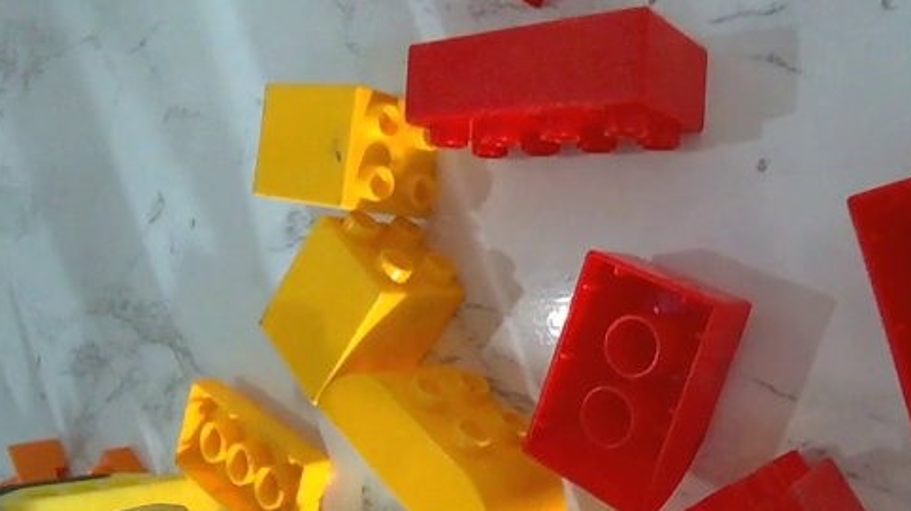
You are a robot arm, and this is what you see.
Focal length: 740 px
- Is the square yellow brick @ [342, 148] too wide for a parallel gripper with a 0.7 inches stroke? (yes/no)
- yes
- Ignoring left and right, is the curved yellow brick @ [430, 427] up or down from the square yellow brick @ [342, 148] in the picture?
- down
